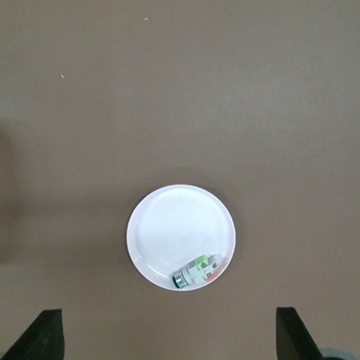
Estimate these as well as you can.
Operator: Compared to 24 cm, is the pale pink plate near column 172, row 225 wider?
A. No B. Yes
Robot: A
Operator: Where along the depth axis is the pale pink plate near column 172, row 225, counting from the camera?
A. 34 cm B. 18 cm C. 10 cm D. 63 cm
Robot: D
